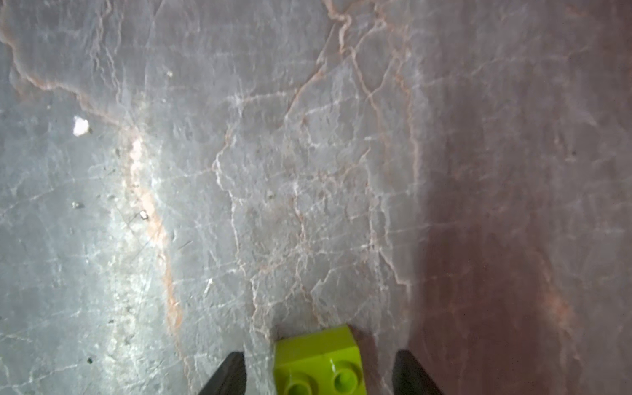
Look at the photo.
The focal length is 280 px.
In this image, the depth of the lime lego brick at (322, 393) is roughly 97 millimetres.
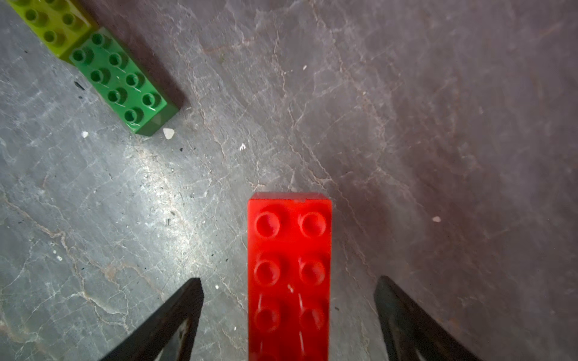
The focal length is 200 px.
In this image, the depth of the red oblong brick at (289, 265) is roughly 74 millimetres.
